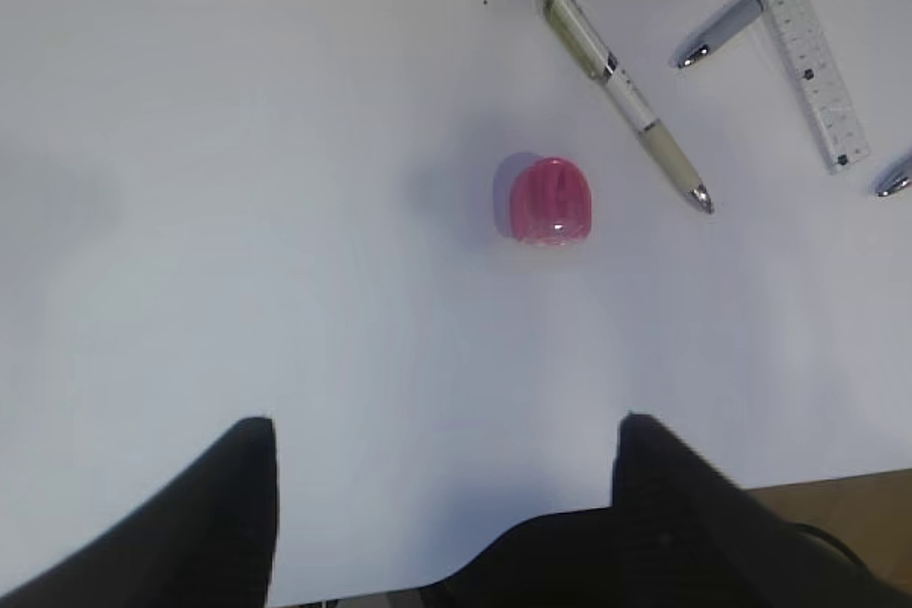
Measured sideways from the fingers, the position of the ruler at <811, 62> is 195 mm right.
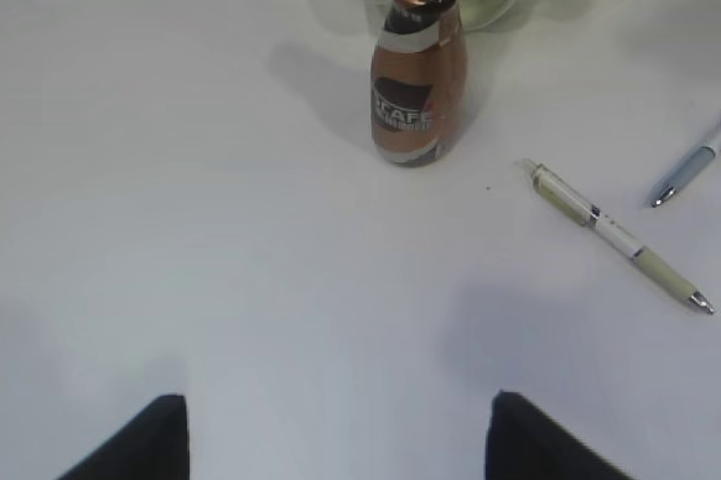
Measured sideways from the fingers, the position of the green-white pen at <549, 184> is 144 mm right.
